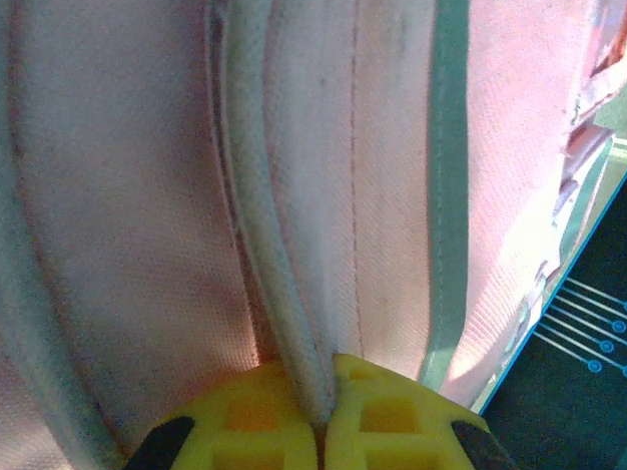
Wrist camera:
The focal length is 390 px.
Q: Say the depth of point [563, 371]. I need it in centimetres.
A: About 63.1 cm.
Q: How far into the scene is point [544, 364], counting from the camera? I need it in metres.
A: 0.648 m.
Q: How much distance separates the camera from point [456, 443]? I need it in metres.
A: 0.056 m.
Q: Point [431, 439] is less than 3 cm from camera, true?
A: no
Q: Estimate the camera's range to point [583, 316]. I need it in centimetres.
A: Its depth is about 64.2 cm.
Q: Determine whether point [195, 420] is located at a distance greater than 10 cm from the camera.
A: no
